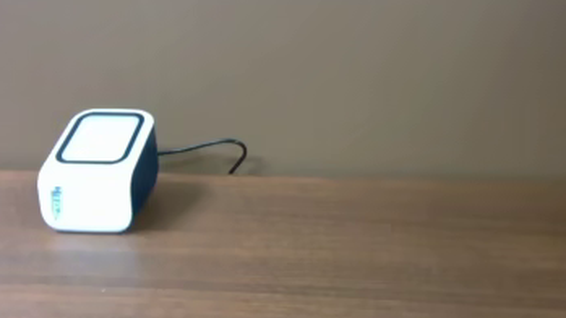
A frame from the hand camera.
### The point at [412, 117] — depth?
23.9 inches

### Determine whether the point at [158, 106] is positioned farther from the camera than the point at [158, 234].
yes

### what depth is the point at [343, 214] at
21.3 inches

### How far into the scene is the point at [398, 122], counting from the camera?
24.0 inches

